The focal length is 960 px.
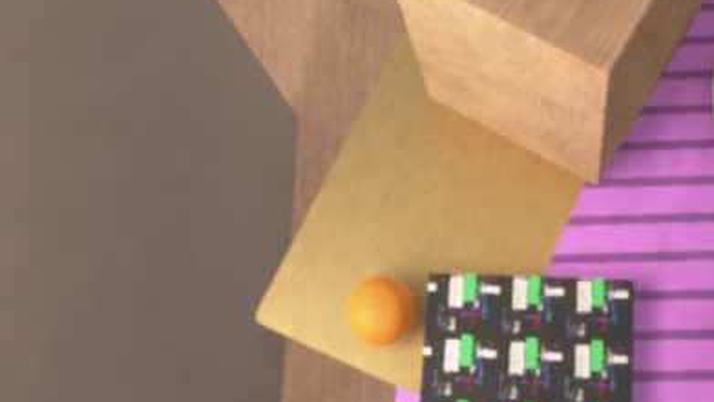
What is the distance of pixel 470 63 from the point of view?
0.83 m

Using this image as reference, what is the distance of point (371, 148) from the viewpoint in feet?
3.21

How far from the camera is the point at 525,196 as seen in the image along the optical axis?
929mm

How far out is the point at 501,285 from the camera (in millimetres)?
886

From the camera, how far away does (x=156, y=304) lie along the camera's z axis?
4.093 ft
